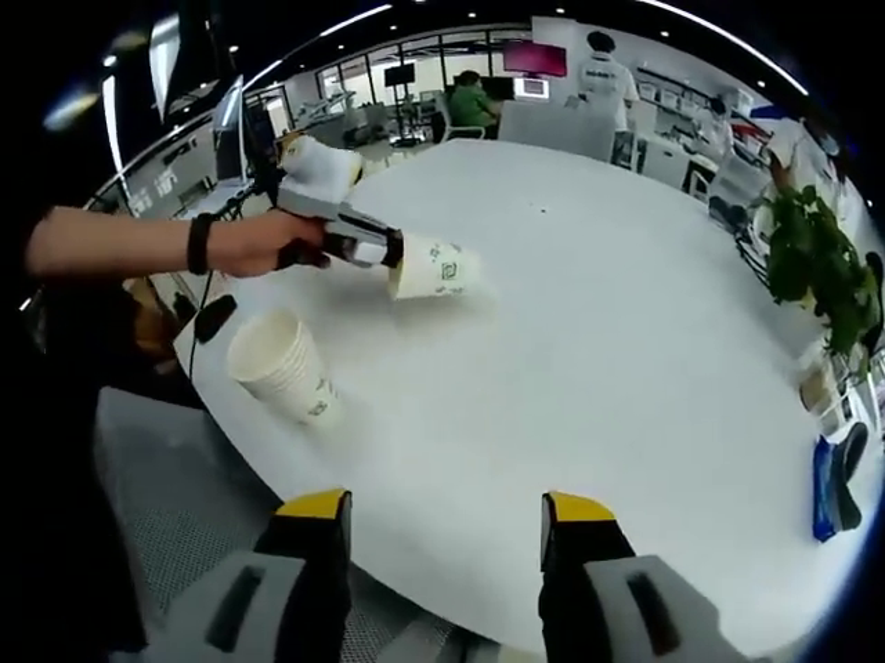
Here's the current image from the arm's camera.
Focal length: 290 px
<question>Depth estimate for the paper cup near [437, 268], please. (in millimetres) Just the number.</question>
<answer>286</answer>
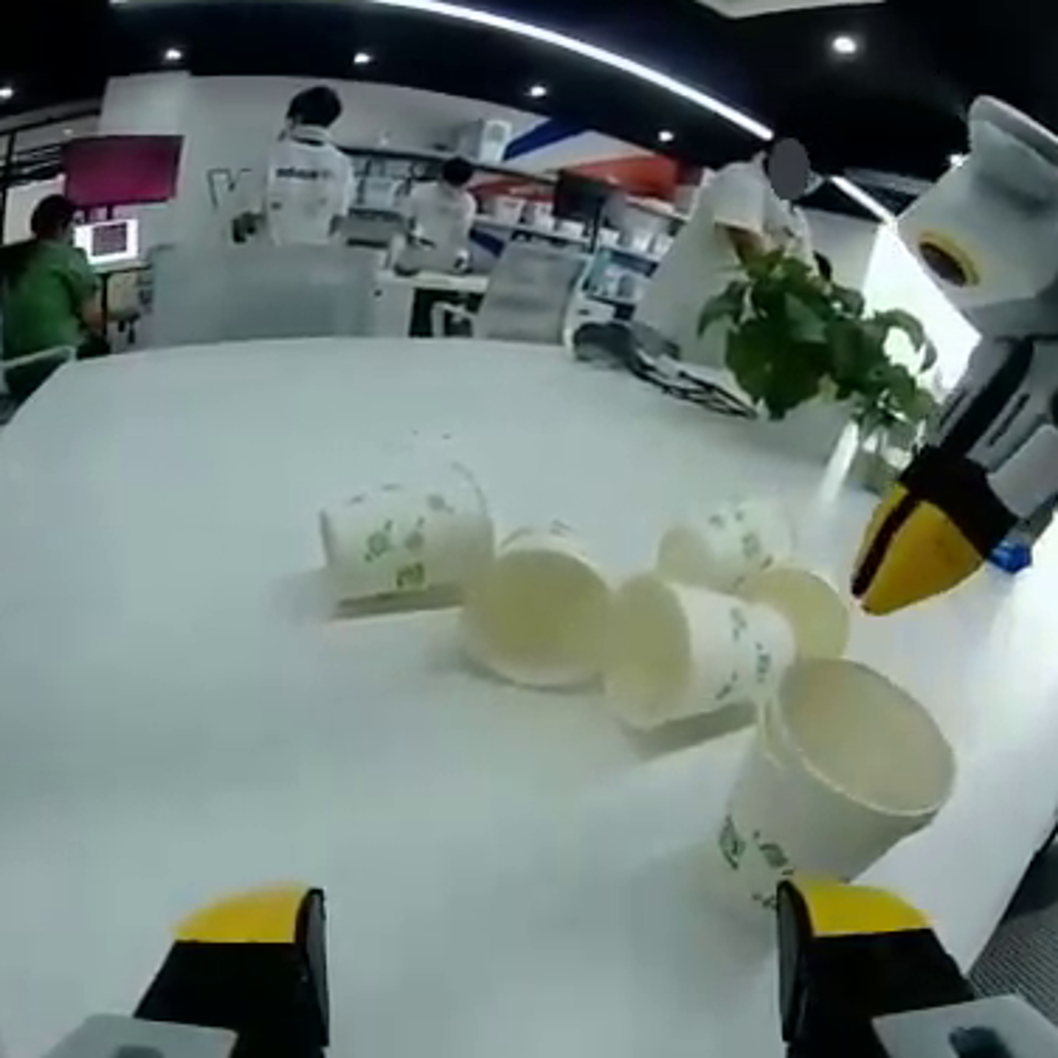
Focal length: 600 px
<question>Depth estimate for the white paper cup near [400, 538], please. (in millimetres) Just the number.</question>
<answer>305</answer>
